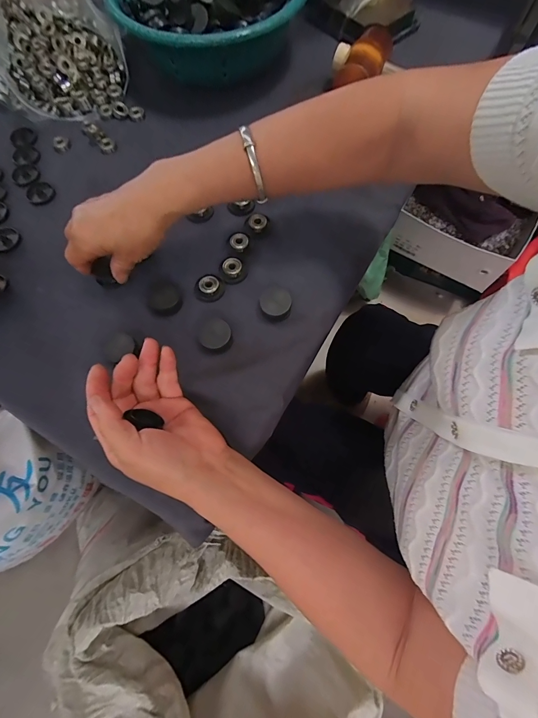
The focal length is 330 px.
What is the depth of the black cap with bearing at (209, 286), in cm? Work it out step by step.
Edge pixels: (195, 288), (223, 288)
True span ≈ 3.1 cm
Apparent span = 223 - 195 = 28 px
Depth = focal length × true span / apparent span = 330 × 3.1 / 28 = 36.5 cm
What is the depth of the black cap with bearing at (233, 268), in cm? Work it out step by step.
Edge pixels: (220, 270), (247, 270)
True span ≈ 3.0 cm
Apparent span = 247 - 220 = 27 px
Depth = focal length × true span / apparent span = 330 × 3.0 / 27 = 36.7 cm
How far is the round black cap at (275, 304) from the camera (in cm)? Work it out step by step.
Edge pixels: (276, 287), (275, 322)
True span ≈ 3.7 cm
Apparent span = √((276 - 275)² + (322 - 287)²) = 35 px
Depth = focal length × true span / apparent span = 330 × 3.7 / 35 = 34.9 cm
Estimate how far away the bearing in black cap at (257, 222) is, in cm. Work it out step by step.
Edge pixels: (245, 223), (269, 223)
True span ≈ 2.7 cm
Apparent span = 269 - 245 = 24 px
Depth = focal length × true span / apparent span = 330 × 2.7 / 24 = 37.1 cm
